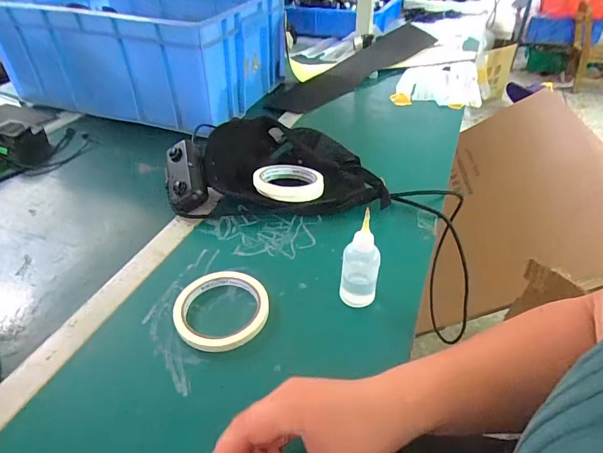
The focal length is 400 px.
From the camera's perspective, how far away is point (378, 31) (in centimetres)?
109.0

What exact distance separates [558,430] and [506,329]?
5.82 inches

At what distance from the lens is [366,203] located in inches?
21.31

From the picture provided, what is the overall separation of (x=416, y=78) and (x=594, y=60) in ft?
6.760

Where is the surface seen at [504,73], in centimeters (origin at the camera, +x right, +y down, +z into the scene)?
(115.6, -87.1, 226.8)

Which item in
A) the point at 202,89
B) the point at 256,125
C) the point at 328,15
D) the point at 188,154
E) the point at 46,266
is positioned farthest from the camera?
the point at 328,15

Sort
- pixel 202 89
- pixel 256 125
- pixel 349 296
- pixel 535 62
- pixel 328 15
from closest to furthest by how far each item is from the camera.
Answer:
pixel 349 296 → pixel 256 125 → pixel 202 89 → pixel 328 15 → pixel 535 62

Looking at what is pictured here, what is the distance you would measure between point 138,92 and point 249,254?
0.447m

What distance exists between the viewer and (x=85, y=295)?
0.464m

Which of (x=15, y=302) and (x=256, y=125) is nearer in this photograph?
(x=15, y=302)

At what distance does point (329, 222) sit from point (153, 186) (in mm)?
298

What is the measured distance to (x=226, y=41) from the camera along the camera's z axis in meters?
0.671

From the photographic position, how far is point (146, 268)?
47.3 cm

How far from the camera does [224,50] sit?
2.216ft

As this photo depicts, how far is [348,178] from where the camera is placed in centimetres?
60.0

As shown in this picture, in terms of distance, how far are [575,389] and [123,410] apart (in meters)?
0.331

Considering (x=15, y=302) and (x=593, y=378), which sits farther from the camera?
(x=15, y=302)

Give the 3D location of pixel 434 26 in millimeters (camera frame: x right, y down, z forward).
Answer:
(392, -591, 1178)

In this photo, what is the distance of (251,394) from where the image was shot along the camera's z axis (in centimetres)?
35.2

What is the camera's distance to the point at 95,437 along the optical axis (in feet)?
1.058

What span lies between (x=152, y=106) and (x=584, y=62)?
248.8 centimetres

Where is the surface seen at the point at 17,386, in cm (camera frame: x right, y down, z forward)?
(-25.4, 14.3, 35.8)
